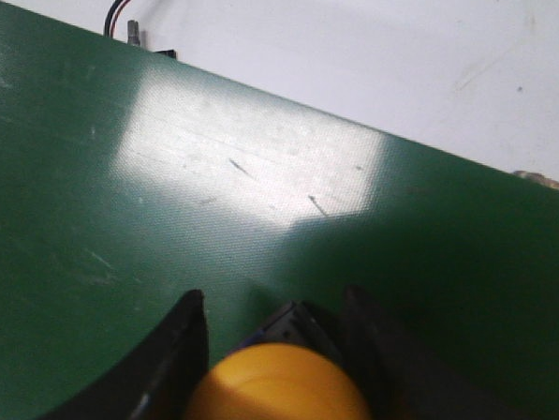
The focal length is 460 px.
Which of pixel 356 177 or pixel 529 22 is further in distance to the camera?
pixel 529 22

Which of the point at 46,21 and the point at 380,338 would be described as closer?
the point at 380,338

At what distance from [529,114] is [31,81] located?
223mm

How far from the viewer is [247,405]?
82mm

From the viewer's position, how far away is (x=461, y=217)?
6.20 inches

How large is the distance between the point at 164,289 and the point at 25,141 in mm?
80

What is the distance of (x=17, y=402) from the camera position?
0.170m

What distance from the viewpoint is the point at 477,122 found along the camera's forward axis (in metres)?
0.228

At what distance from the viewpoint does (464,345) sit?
0.507ft

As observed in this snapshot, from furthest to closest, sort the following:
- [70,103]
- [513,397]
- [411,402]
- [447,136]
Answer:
[447,136] > [70,103] > [513,397] > [411,402]

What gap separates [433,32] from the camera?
235 millimetres

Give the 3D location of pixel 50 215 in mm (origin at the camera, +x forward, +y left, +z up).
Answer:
(175, 87, -2)

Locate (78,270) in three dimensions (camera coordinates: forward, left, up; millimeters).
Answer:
(172, 75, -22)

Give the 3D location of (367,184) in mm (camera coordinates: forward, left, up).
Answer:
(162, -31, 9)

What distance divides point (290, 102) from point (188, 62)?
10.4cm

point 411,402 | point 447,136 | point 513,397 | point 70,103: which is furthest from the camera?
point 447,136

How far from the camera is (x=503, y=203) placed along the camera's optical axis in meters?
0.156

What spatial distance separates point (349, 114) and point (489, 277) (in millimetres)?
111

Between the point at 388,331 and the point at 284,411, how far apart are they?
0.026 meters

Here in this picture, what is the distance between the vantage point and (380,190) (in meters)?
0.161

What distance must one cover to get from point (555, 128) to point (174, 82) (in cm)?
17.9

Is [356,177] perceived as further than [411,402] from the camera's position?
Yes

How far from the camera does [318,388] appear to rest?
0.085m
